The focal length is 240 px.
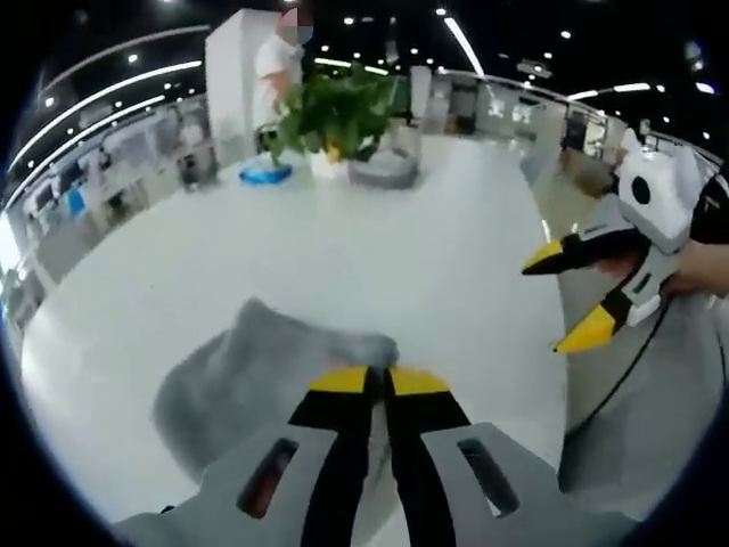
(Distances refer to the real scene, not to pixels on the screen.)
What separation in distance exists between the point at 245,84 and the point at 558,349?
349.0 centimetres

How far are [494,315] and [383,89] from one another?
0.587 metres

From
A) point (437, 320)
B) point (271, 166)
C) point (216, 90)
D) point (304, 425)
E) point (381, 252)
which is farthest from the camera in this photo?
point (216, 90)

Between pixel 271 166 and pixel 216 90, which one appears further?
pixel 216 90

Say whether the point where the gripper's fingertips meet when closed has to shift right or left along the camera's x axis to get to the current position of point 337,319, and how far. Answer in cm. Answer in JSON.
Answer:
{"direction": "left", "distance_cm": 3.8}

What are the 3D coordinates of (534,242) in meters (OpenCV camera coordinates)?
(0.321, -0.045, 0.406)

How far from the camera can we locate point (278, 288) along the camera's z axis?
11.92 inches

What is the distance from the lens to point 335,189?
57.8cm

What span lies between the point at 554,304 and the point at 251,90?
3459mm

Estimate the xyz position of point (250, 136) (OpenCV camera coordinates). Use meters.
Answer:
(-1.522, -1.581, 2.409)

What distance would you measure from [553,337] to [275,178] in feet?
2.430

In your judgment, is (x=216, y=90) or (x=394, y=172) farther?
(x=216, y=90)

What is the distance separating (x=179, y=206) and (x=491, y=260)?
83.5 cm

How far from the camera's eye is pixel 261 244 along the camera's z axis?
0.386 meters

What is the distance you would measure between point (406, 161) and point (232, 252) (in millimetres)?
451

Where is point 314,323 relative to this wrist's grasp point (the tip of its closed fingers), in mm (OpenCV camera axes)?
(-63, 15, 138)

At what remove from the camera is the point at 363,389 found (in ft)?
0.294

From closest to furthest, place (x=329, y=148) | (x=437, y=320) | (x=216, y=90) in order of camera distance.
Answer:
(x=437, y=320), (x=329, y=148), (x=216, y=90)

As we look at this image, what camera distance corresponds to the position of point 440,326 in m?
0.260

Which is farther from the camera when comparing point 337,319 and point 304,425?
point 337,319

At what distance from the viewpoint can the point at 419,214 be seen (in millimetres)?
473

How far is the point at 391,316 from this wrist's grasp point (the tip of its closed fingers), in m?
0.150

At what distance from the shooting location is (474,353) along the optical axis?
22.9 centimetres

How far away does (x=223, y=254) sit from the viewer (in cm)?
36.2

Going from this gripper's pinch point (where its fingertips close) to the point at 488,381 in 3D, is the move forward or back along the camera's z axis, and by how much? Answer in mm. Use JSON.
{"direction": "forward", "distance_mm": 78}

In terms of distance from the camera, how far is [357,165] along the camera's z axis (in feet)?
1.897

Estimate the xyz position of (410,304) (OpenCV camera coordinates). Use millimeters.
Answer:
(44, 48, 286)
